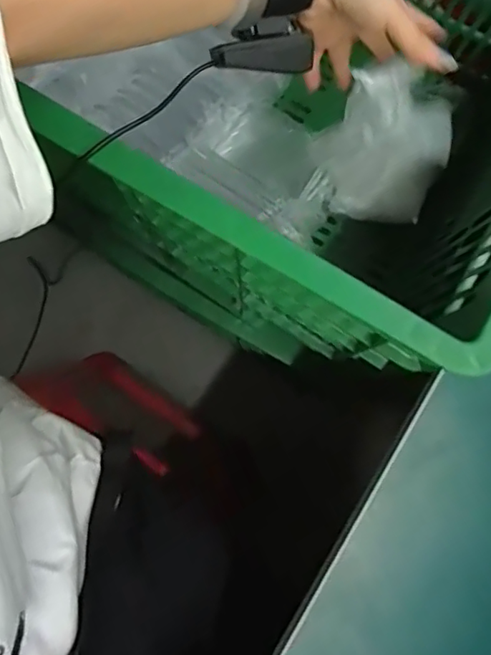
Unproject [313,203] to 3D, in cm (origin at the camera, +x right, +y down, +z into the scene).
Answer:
(8.4, -16.2, 65.9)

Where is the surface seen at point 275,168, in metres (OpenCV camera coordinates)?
(0.044, -0.244, 0.773)

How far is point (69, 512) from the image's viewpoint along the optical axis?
0.448 metres

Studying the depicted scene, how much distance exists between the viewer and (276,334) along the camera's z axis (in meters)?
0.715

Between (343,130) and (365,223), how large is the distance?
0.298 m

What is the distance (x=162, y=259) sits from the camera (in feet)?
2.337

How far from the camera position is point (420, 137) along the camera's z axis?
16.11 inches

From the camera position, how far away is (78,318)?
0.973m

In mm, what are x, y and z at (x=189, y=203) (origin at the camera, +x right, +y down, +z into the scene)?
(-34, -78, 318)

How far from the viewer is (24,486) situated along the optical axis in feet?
1.425

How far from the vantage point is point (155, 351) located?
1088 millimetres

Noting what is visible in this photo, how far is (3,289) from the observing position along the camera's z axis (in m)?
0.878

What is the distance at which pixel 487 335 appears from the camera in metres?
0.311

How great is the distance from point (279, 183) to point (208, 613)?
521 millimetres

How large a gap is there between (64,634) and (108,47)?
15.30 inches
